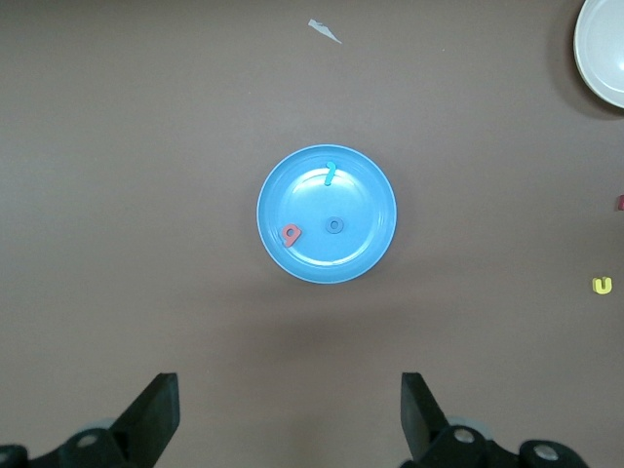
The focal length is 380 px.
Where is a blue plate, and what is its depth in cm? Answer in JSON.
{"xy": [326, 200], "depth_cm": 55.1}
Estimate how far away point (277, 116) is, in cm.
54.4
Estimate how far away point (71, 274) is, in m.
0.58
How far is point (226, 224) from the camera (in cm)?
56.5
